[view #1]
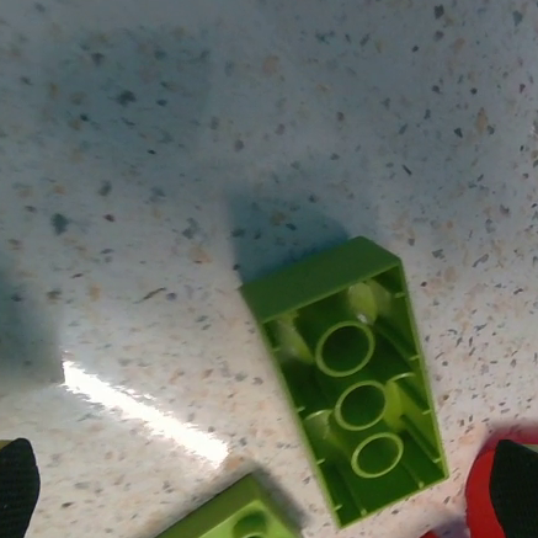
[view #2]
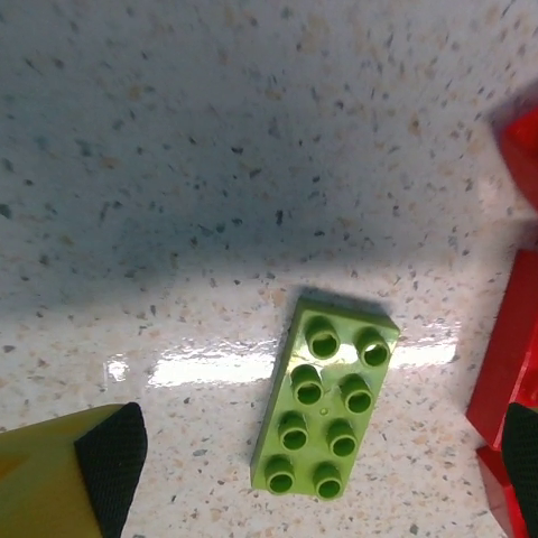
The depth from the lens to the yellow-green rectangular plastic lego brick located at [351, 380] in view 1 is 106 mm.
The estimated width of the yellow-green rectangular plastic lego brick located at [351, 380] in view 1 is 31 mm.
